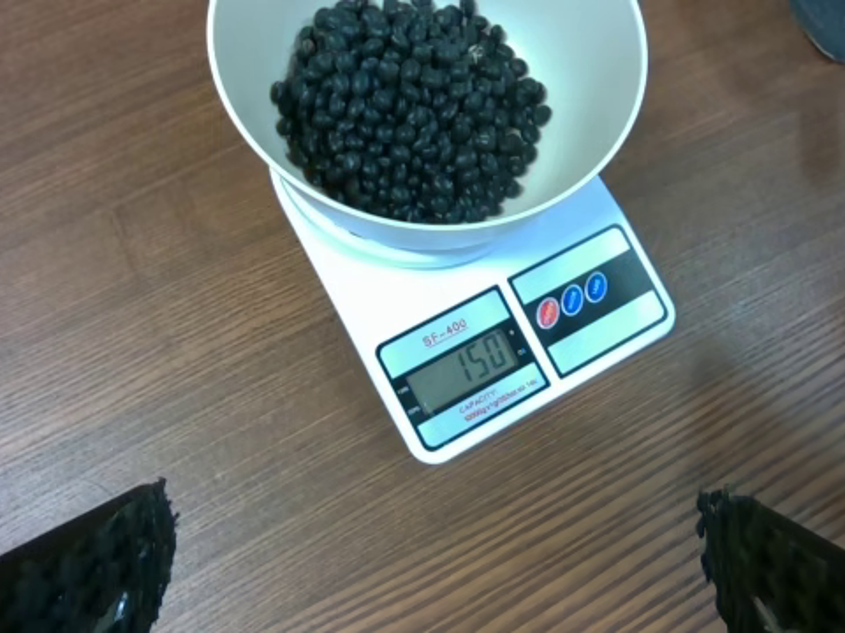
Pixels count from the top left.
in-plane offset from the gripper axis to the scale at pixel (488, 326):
right: 1.8 cm, down: 5.3 cm
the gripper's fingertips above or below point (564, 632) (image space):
above
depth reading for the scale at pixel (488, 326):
27.6 cm
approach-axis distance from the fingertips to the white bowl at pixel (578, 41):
22.2 cm
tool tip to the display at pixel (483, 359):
18.0 cm
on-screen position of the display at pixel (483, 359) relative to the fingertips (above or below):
above
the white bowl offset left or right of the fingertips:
right: 5.8 cm
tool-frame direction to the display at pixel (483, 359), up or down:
down
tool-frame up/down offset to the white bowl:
up: 7.2 cm
